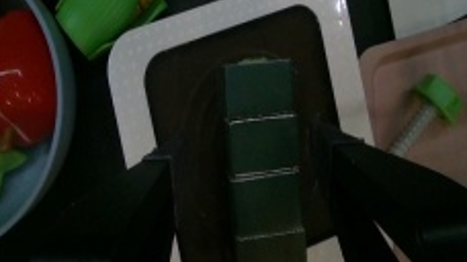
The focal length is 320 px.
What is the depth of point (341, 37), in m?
0.20
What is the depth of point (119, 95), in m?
0.18
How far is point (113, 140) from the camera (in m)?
0.22
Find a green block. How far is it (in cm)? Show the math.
Pixel: (269, 203)
Edge pixels: (232, 207), (298, 200)
Apparent span = √((298 − 232)² + (207 − 200)²) = 66 px
Physical span ≈ 3.5 cm
Depth = focal length × physical span / apparent span = 320 × 3.5 / 66 = 17.0 cm
